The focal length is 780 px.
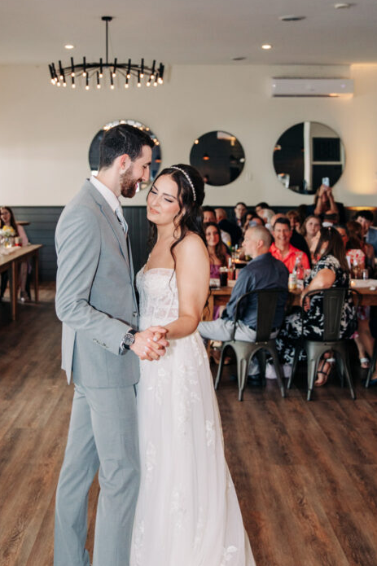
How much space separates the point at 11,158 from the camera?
41.4 ft

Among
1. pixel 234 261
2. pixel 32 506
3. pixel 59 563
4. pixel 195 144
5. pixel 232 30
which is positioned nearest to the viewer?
pixel 59 563

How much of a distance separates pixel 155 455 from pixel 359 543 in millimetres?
1318

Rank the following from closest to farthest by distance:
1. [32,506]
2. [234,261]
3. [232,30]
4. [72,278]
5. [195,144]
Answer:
1. [72,278]
2. [32,506]
3. [234,261]
4. [232,30]
5. [195,144]

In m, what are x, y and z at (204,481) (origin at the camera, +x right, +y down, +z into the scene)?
(0.06, 0.71, 2.86)

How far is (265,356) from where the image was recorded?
21.3ft

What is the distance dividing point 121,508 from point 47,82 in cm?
1076

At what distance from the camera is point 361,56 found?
1156cm

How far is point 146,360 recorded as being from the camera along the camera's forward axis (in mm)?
2703

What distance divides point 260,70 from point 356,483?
30.9ft

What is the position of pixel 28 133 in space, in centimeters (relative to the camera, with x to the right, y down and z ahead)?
(-262, -244, 1259)

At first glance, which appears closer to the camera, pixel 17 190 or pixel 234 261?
pixel 234 261

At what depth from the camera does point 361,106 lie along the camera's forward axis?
504 inches

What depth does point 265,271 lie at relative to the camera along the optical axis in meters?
5.87

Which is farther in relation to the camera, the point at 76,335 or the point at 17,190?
the point at 17,190

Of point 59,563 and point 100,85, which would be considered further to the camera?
point 100,85

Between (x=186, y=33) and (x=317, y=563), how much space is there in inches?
296

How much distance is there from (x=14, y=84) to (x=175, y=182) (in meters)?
10.3

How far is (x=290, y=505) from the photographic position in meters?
4.06

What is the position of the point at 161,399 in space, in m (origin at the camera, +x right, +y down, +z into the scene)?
(-0.10, 0.42, 2.84)

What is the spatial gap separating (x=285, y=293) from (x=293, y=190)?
23.5ft

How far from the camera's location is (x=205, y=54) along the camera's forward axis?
11.2 m

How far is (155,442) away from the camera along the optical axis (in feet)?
9.35
